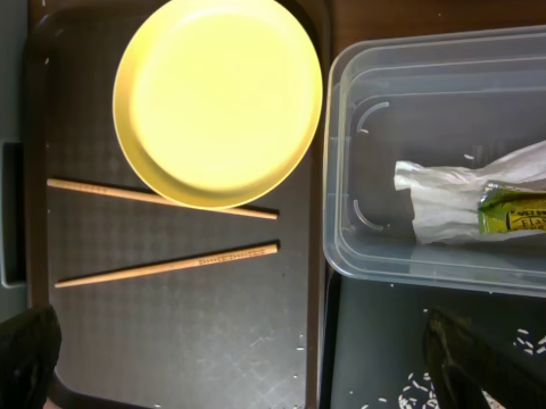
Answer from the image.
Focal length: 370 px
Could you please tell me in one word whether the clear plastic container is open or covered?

Open

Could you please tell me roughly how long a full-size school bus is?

About 11 to 14 meters

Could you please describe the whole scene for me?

A dark tray on the left holds a round dish and some chopsticks. To its right is a plastic container with crumpled white paper and a small green and yellow packet inside. Below that, small white grains are scattered on a dark surface, and dark gripper fingers show at the bottom edges.

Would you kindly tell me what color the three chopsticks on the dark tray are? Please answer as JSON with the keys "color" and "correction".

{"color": "light brown", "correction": "There are two chopsticks on the tray, not three."}

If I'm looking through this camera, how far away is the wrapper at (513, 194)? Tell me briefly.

The estimated depth of the wrapper at (513, 194) from the camera is 264 millimetres.

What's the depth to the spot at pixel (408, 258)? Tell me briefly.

Along the camera's viewing axis, the spot at pixel (408, 258) is 292 millimetres out.

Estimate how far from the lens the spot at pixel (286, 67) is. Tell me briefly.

The distance from the camera to the spot at pixel (286, 67) is 314 millimetres.

